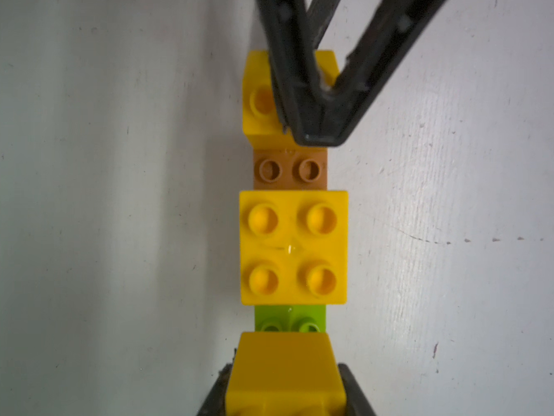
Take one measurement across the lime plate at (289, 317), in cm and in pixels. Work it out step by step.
Real size: about 2.7 cm
Edges: (254, 319), (325, 319)
Size in pixels = 325 - 254 = 71 px
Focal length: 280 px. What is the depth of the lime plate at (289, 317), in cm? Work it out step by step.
Distance = focal length * real size / size in pixels = 280 * 2.7 / 71 = 10.6 cm
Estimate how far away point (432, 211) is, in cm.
17.7
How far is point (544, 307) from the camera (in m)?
0.183
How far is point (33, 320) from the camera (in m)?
0.179
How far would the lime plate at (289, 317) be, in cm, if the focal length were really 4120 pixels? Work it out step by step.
Distance = focal length * real size / size in pixels = 4120 * 2.7 / 71 = 156.7 cm
